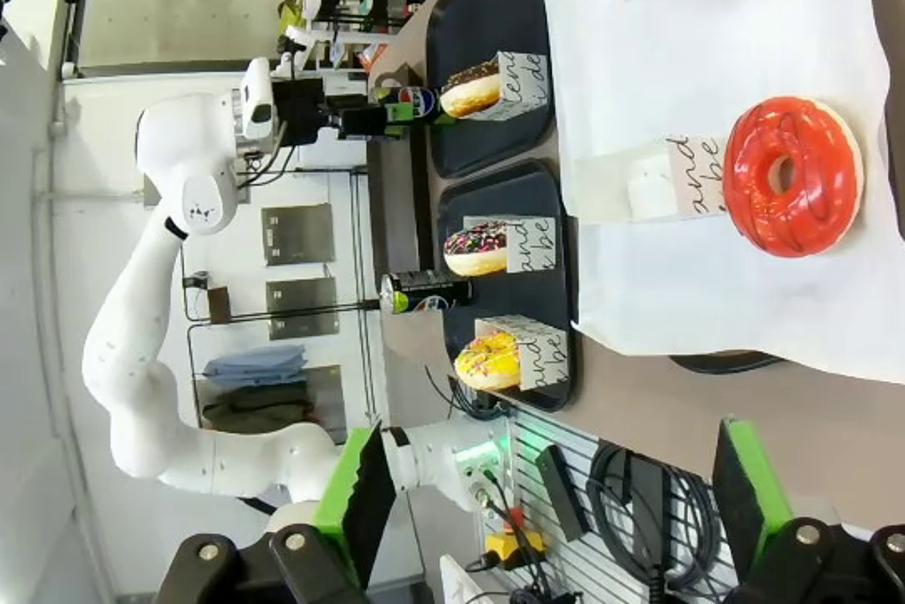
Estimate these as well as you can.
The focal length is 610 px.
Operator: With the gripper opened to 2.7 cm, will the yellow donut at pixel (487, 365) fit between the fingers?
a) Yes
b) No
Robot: b
